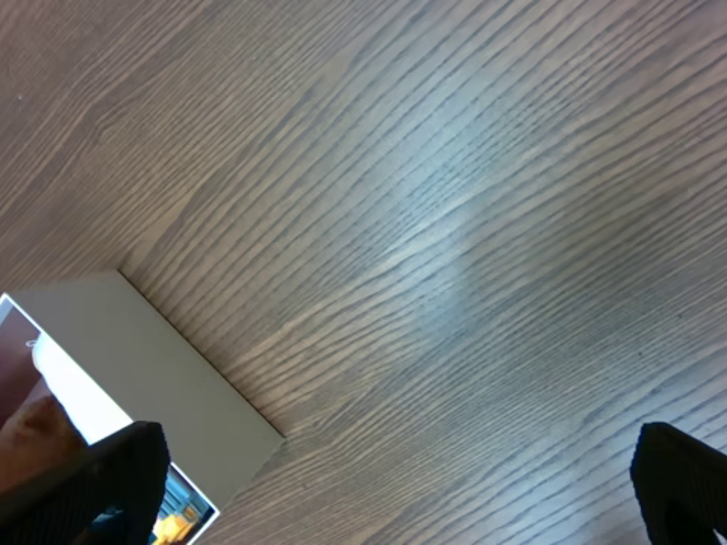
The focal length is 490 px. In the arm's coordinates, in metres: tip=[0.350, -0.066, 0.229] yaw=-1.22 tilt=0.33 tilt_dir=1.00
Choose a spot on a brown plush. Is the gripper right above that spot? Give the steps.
Brown plush: at (38, 441)
Spot straight below the gripper: (467, 264)
Offset right in the image ≈ -0.305 m
Offset up in the image ≈ -0.134 m
Image right, in the arm's axes = (cos(yaw), sin(yaw)) = (cos(-1.22), sin(-1.22)) = (0.344, -0.939)
Image up, in the arm's axes = (-sin(yaw), cos(yaw)) = (0.939, 0.344)
Move = offset right · image right + offset up · image up = -0.305 · (0.344, -0.939) + (-0.134) · (0.939, 0.344) = (-0.231, 0.240) m
New position = tip + move = (0.350, -0.066) + (-0.231, 0.240) = (0.119, 0.174) m
Length of the move = √((-0.231)² + 0.240²) = 0.333 m
Lined up (within 0.02 m)? 0.333 ≥ 0.02, so no
